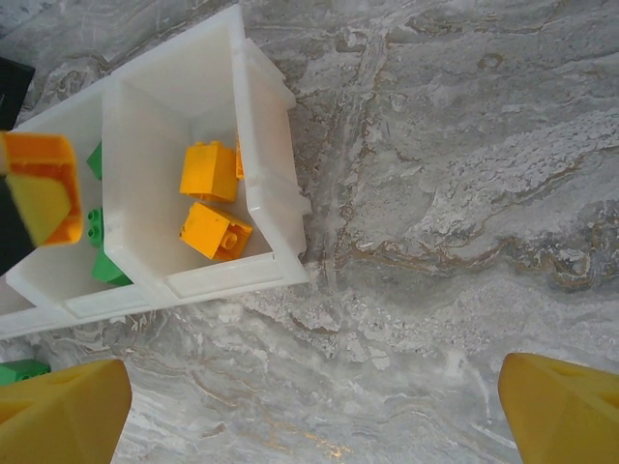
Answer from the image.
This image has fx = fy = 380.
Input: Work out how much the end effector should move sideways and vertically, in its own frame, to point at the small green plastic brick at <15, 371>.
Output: Left by 28.8 centimetres / down by 20.7 centimetres
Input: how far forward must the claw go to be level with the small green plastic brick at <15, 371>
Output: Approx. 20.4 centimetres
